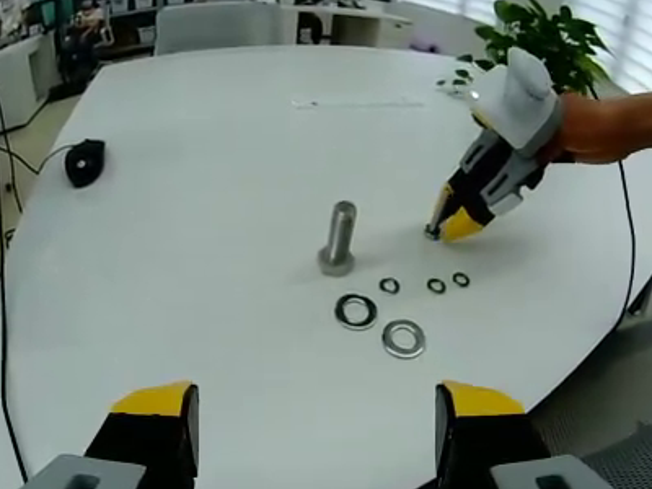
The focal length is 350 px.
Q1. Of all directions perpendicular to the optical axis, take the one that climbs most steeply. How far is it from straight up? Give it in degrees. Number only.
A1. 43

